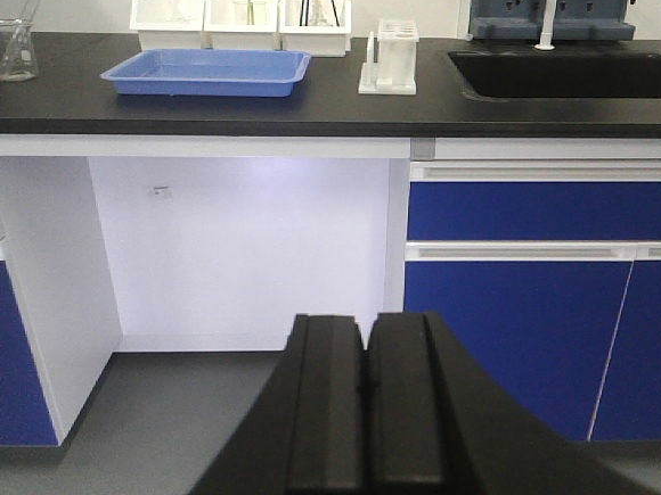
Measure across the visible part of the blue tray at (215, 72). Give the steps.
Physical size ~ 33.2 cm
Endpoints: (107, 70), (303, 74)
Size in the image = sqrt((303 - 107)**2 + (74 - 70)**2) = 196 px
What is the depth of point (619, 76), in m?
1.35
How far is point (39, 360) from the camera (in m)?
1.06
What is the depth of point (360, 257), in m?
1.37
